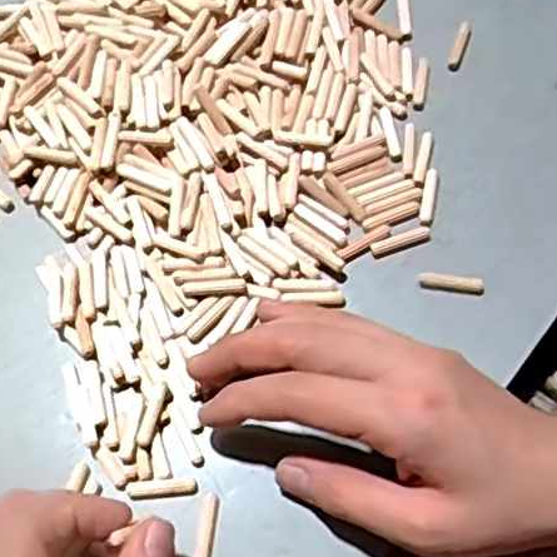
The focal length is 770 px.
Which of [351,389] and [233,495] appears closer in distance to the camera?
[351,389]

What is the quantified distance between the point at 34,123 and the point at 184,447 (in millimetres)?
185

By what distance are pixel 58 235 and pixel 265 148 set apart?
112mm

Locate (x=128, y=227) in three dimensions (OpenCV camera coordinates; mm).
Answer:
(-73, -24, 377)

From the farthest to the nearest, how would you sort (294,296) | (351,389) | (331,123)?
(331,123) → (294,296) → (351,389)

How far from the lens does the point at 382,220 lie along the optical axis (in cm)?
38.1

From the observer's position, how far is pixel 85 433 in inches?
13.25

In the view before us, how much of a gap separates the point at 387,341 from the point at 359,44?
0.191 m

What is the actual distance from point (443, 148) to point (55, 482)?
24.9cm

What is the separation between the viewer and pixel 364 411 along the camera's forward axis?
28.0cm

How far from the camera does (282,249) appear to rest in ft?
1.216

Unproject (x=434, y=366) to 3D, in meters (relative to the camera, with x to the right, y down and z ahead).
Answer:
(0.060, 0.034, 0.294)

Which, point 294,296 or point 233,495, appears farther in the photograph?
point 294,296

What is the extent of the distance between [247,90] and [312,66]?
39 millimetres

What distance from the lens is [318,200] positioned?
1.255ft

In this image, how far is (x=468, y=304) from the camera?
362 mm

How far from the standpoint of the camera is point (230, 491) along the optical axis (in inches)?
12.91

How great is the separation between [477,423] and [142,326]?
16.1 centimetres

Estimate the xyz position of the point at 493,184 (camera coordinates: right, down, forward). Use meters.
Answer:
(0.108, -0.047, 0.393)

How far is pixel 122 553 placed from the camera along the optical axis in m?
0.280

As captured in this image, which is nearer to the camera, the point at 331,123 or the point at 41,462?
the point at 41,462

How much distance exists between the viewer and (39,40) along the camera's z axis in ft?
1.382

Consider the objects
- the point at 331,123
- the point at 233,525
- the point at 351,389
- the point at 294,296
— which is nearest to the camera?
the point at 351,389
